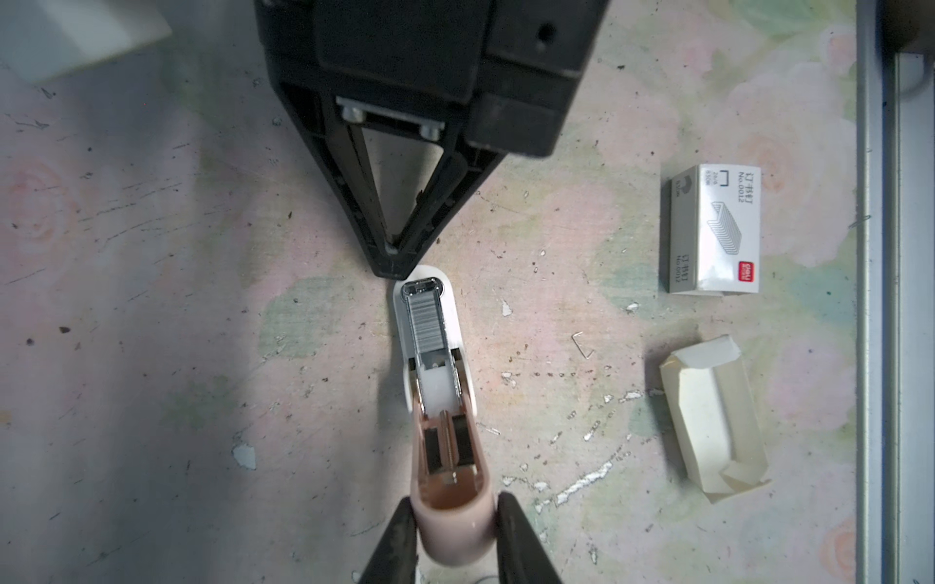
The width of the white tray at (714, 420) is 40 mm.
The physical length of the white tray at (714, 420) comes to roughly 67 mm.
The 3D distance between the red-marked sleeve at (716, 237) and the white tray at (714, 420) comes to 83 mm.
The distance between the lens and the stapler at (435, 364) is 131 mm.
